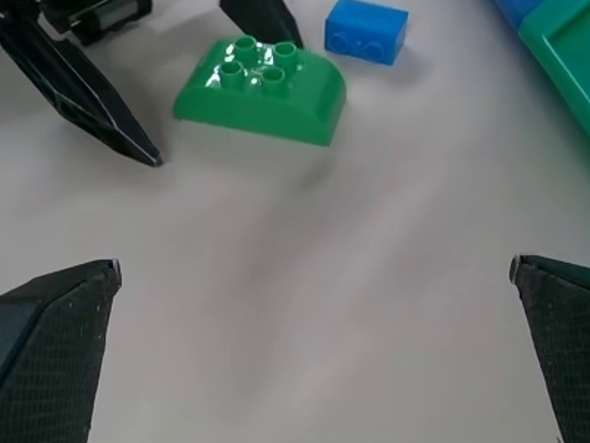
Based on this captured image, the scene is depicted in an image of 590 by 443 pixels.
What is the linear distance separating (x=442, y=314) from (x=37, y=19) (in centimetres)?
16.9

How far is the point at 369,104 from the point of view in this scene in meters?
0.23

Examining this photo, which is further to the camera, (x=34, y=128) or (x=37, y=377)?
(x=34, y=128)

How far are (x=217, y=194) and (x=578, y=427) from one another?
5.62 inches

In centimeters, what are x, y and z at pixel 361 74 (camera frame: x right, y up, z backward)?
(2.8, 6.1, -24.1)

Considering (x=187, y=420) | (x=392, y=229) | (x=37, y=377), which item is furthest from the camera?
(x=392, y=229)

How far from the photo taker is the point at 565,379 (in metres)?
0.09

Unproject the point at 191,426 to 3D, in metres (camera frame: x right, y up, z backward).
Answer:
(-0.027, -0.054, -0.151)

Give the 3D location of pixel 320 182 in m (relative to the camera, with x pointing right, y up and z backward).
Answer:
(0.009, 0.014, -0.205)

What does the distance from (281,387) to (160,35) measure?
17.3 centimetres

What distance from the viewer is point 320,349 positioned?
0.16 meters

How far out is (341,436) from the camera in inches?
5.85

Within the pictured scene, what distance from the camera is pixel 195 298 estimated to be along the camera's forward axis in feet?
0.58

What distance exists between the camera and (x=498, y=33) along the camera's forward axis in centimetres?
25.4

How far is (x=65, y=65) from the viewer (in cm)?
19.6

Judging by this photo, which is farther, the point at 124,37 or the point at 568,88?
the point at 124,37

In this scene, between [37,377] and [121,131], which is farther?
[121,131]

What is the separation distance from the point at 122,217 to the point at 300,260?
0.205ft

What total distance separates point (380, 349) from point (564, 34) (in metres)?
0.13

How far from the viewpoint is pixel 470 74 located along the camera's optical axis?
0.781ft

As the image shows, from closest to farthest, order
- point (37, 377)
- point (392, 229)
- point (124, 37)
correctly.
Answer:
point (37, 377) < point (392, 229) < point (124, 37)

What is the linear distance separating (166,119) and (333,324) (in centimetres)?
10.9

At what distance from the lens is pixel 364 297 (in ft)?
0.57
